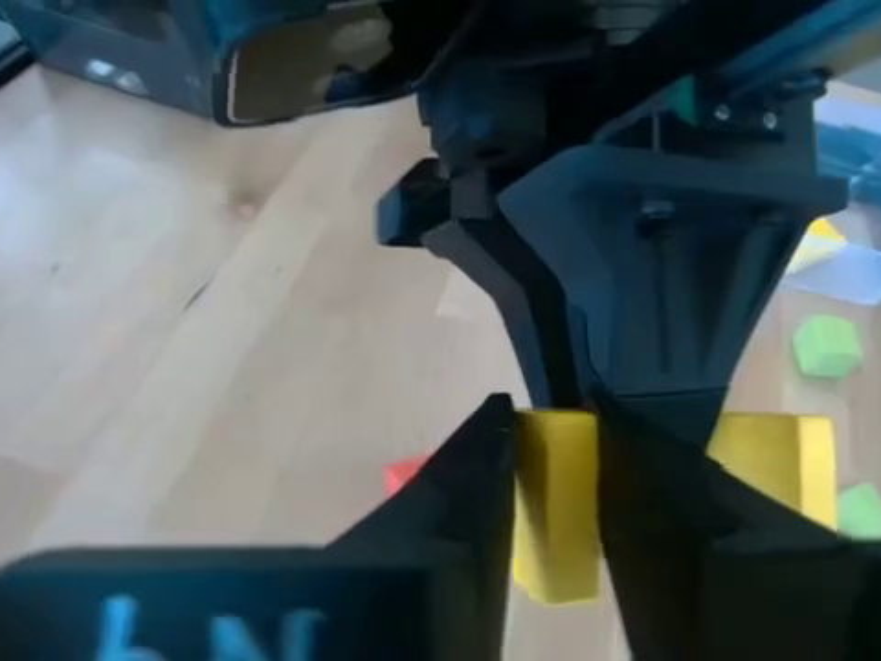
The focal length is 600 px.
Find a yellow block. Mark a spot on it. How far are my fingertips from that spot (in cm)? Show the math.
Where the fingertips would meet: pixel (554, 431), depth ≈ 10.9 cm
Yellow block: pixel (558, 542), depth ≈ 10.0 cm
Ahead = object depth − fingertip depth = 10.0 − 10.9 = -0.9 cm
Right of the fingertips ≈ 0.0 cm
Down from the fingertips ≈ 1.7 cm
Straight-line distance = √(ahead² + right² + down²) = √((-0.9)² + 0.0² + 1.7²) = 1.9 cm
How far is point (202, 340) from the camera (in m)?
0.360
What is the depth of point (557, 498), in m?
0.099
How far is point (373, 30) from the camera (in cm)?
11.2
